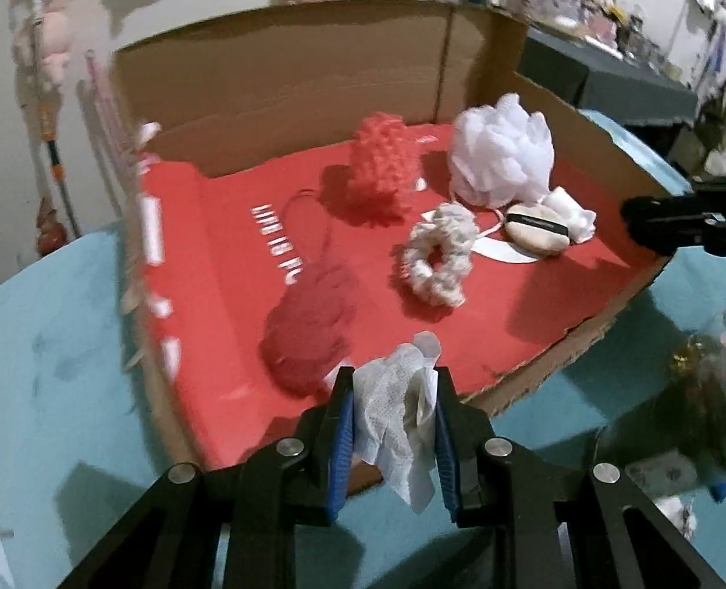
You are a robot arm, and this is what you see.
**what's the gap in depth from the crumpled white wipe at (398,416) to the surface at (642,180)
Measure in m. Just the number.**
0.117

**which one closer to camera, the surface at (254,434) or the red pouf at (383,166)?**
surface at (254,434)

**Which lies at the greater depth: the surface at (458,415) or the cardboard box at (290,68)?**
cardboard box at (290,68)

